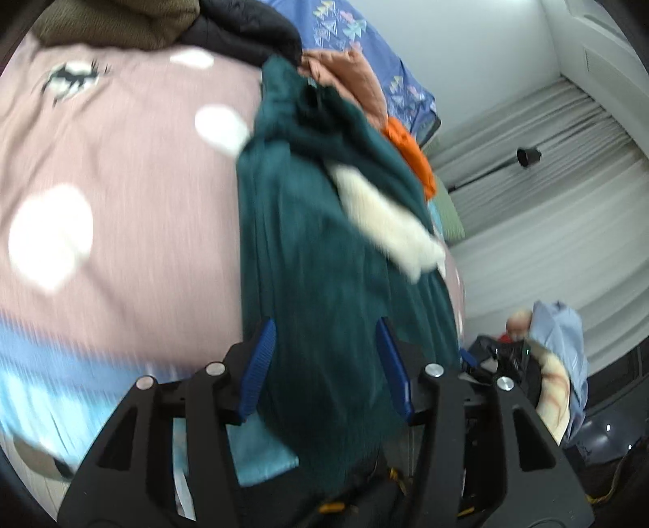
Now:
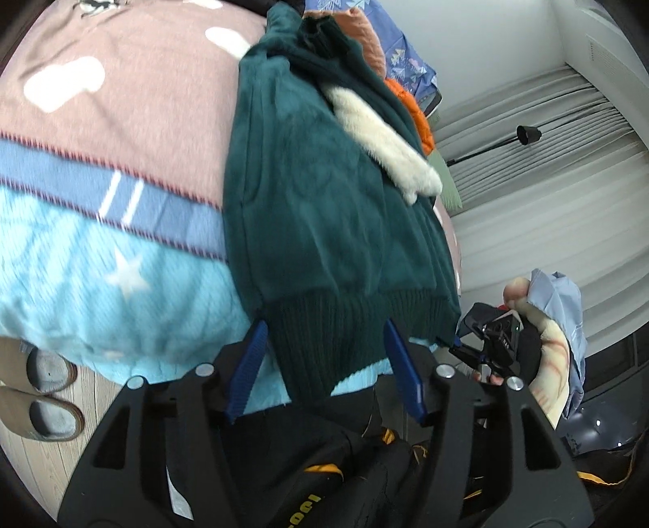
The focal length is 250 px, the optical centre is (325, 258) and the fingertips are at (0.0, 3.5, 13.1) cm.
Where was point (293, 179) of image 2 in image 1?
[305, 319]
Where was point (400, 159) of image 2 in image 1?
[404, 243]
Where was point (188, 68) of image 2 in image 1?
[182, 197]
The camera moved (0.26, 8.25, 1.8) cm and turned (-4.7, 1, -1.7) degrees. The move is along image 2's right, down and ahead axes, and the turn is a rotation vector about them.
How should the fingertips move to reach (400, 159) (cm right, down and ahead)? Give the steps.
Same point in image 1: (404, 243)
Lens distortion: too large to triangulate
Depth ~ 27.9 cm
Right of the camera ~ 9.3 cm
Down from the camera ~ -12.2 cm
Offset = (right, down, depth) - fingertips = (9.3, -12.2, 27.9) - (0.0, 3.5, 13.1) = (9.3, -15.7, 14.8) cm
Between the fingers? no
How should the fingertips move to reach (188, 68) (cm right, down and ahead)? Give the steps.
Same point in image 1: (182, 197)
Lens distortion: too large to triangulate
Depth ~ 11.9 cm
Right of the camera ~ -9.9 cm
Down from the camera ~ -13.8 cm
Offset = (right, down, depth) - fingertips = (-9.9, -13.8, 11.9) - (0.0, 3.5, 13.1) = (-9.9, -17.3, -1.2) cm
Between the fingers? no
